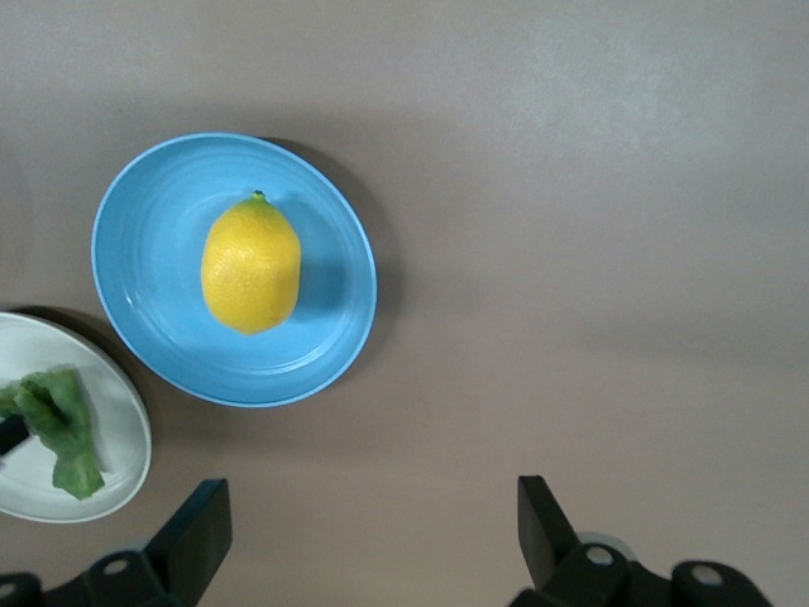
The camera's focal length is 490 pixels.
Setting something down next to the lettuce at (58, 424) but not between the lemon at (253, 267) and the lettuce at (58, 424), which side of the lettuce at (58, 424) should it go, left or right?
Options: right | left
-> left
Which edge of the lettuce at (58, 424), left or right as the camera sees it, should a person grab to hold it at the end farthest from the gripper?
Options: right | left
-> left
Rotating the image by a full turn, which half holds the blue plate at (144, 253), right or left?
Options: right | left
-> left
